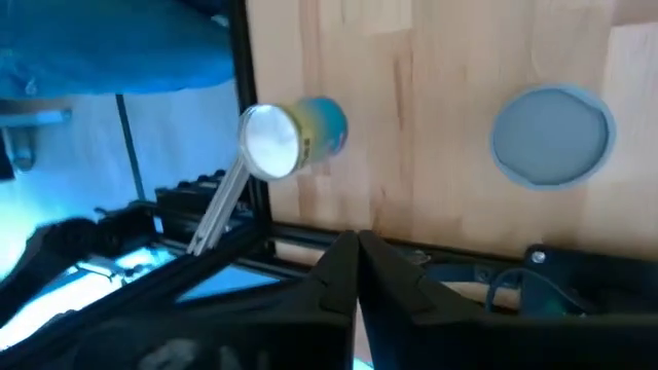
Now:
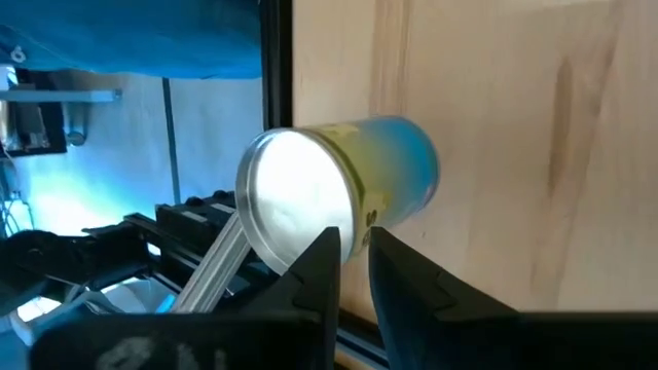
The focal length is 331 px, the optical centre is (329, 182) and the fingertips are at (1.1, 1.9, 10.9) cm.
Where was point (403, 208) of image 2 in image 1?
[325, 142]
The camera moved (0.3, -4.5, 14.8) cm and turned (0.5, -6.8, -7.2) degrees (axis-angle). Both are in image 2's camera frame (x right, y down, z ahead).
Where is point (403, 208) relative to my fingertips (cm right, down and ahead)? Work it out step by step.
Same point in image 1: (325, 142)
Lens distortion: small
Without the rotation = (325, 142) rotated by (-0.5, 6.8, 7.2) degrees = (369, 147)
Disparity in y = 147 - 208 = -61 px
Pixels from centre = 147 - 182 = -35 px
Depth = (focal length × move down - pixels from centre × move ahead) / disparity = (331 × (-4.5) - (-35) × 14.8) / (-61) = (-1489.5 - (-518)) / (-61) = -971.5 / (-61) = 15.9 cm
Right of the camera = (x - centre x) × depth / focal length = (403 - 329) × 15.9 / 331 = 3.6 cm
Down from the camera = (y - centre y) × depth / focal length = (208 - 182) × 15.9 / 331 = 1.2 cm
From the fingertips = (right, down, depth) - fingertips = (3.6, 1.2, 15.9) - (1.1, 1.9, 10.9) = (2.5, -0.7, 5.0) cm
Between the fingers? no
